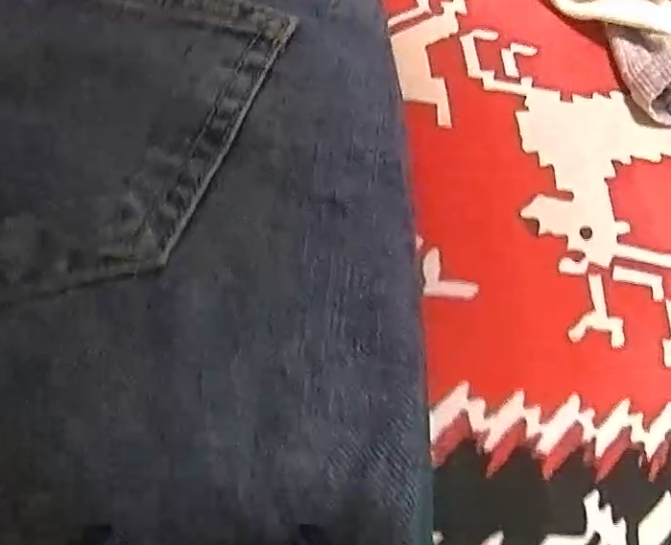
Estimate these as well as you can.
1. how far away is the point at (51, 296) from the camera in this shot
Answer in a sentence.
The photo places the point at (51, 296) at a depth of 18.0 cm.
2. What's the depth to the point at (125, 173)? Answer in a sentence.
The point at (125, 173) sits 20.1 cm from the camera.
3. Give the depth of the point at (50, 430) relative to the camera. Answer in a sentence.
The camera sees the point at (50, 430) at a depth of 16.4 cm.
